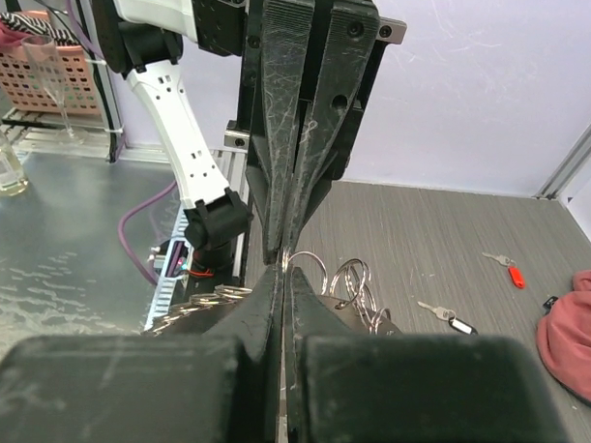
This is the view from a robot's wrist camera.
### Calculate the distance from the point at (x=200, y=88) to the point at (x=164, y=132).
A: 7 in
B: 20 in
C: 12 in
D: 4 in
C: 12 in

### Calculate the distance from the point at (x=448, y=261) to the point at (x=332, y=104).
A: 39 in
B: 24 in
B: 24 in

### Calculate the distance from the point at (x=388, y=266) to the point at (x=429, y=177).
A: 13 in
B: 28 in
A: 13 in

### The point at (x=332, y=104) and the point at (x=448, y=261): which of them is farther from the lens?
A: the point at (x=332, y=104)
B: the point at (x=448, y=261)
B: the point at (x=448, y=261)

### Which of these is closer to the viewer: the point at (x=429, y=177) or the point at (x=164, y=132)?
A: the point at (x=164, y=132)
B: the point at (x=429, y=177)
A: the point at (x=164, y=132)

### Need depth of the point at (x=411, y=197) from the camera.
A: 33 in
B: 58 in
A: 33 in

### What is the depth value of the point at (x=200, y=88)?
A: 15 in
B: 30 in
B: 30 in

